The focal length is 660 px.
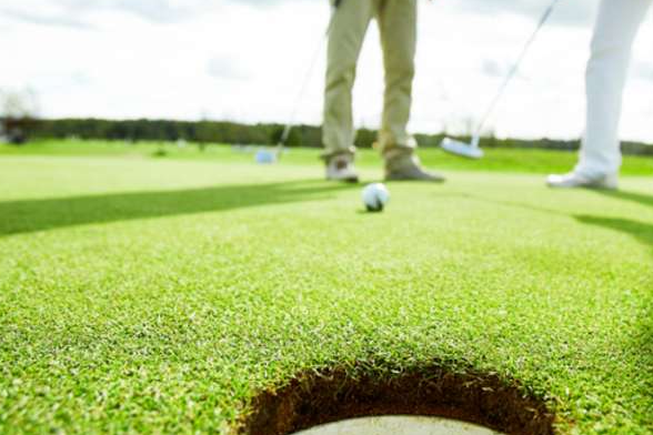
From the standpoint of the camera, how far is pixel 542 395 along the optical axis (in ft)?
3.38

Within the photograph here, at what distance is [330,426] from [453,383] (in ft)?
0.77

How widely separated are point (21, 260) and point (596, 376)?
158 cm

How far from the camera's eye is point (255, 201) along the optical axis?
3.83 meters

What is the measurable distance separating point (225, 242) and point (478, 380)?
1.33 meters

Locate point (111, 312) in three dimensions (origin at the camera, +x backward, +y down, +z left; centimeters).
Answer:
(-146, 18, 41)

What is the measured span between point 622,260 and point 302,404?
46.3 inches

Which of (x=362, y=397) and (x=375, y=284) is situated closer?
(x=362, y=397)

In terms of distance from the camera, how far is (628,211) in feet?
10.5

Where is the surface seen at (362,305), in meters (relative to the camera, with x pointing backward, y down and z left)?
(-1.47, 0.19, -0.09)

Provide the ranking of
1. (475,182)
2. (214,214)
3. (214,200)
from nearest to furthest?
(214,214), (214,200), (475,182)

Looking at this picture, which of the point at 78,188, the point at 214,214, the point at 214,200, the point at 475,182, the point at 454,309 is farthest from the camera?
the point at 475,182

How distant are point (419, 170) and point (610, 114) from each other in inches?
75.0

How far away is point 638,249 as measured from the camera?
2098mm

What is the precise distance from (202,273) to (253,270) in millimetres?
128

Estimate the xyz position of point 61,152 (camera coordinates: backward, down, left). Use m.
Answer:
(-28.45, -2.76, 10.22)

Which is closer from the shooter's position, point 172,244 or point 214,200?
point 172,244

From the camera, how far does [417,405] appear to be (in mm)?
1272

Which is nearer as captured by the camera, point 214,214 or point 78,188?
point 214,214

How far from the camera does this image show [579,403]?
3.16 feet

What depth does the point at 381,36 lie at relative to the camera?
17.8 ft

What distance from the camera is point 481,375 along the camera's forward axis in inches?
45.4

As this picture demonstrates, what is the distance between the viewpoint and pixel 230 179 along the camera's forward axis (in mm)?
6870
